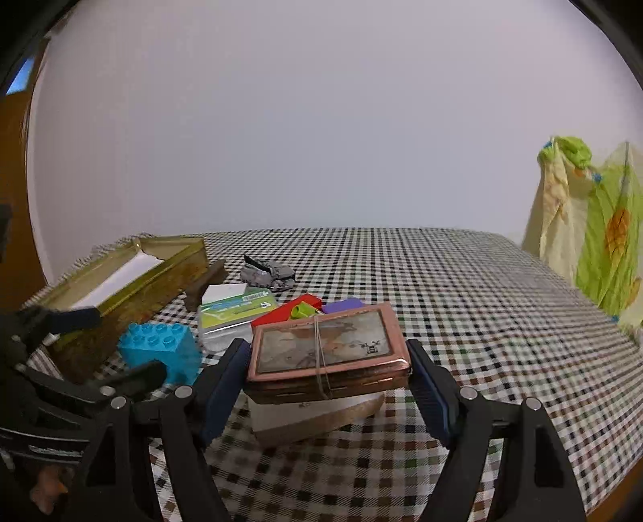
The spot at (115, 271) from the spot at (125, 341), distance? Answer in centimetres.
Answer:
28.8
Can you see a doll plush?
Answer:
no
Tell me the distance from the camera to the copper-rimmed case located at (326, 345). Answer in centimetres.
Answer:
10.5
